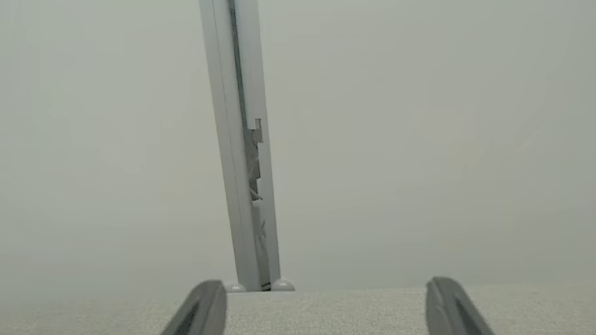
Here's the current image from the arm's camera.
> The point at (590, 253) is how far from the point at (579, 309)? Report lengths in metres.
about 0.367 metres
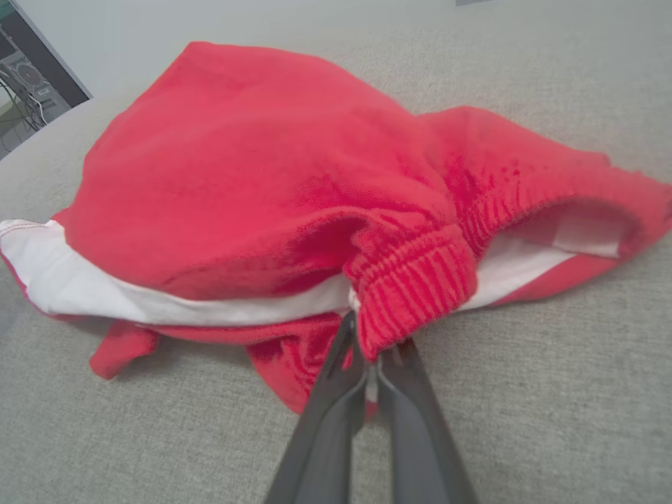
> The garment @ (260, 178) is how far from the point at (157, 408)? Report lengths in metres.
about 0.103 metres
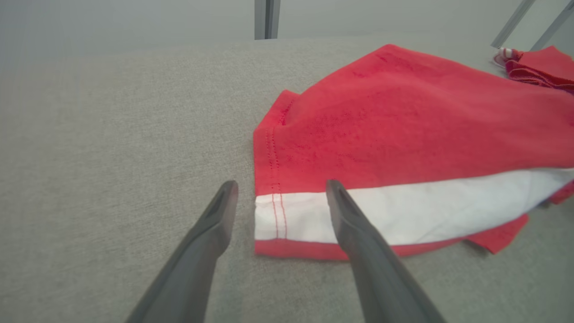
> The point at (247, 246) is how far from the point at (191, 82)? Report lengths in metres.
about 0.182 metres
